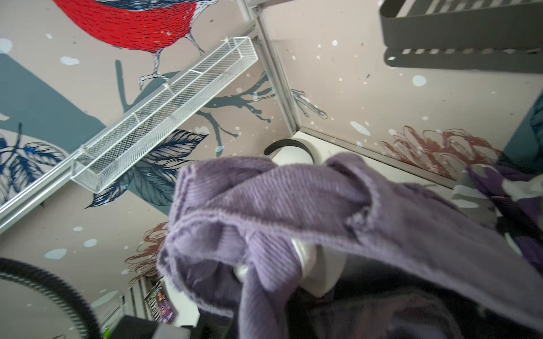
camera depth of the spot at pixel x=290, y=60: 58 cm.
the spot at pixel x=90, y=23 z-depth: 36 cm.
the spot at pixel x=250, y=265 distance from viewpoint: 8 cm.
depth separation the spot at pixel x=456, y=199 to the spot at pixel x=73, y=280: 17 cm.
